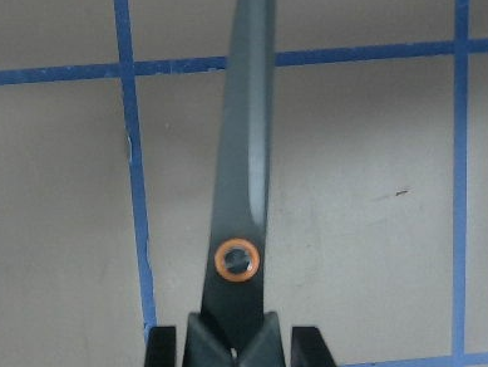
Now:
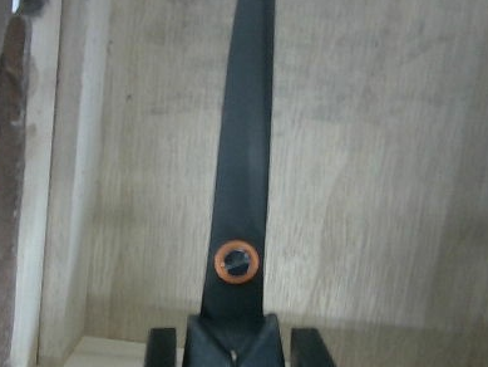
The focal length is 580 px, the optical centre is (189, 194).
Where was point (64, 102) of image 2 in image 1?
out of view
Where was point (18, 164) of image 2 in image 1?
out of view
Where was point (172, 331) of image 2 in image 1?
on the gripper
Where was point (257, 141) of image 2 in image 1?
moved
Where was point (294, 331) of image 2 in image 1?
on the gripper
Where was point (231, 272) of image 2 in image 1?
moved
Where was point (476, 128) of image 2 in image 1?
out of view
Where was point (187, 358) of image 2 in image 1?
on the gripper
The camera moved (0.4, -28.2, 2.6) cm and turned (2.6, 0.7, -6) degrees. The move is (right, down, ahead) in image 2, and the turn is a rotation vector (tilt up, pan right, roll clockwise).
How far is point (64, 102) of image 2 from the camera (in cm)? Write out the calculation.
In image 1: out of view, so can't triangulate
Depth by eye ≈ 20.7 cm
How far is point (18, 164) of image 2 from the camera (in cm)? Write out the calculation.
In image 1: out of view, so can't triangulate
Depth by eye ≈ 18.8 cm
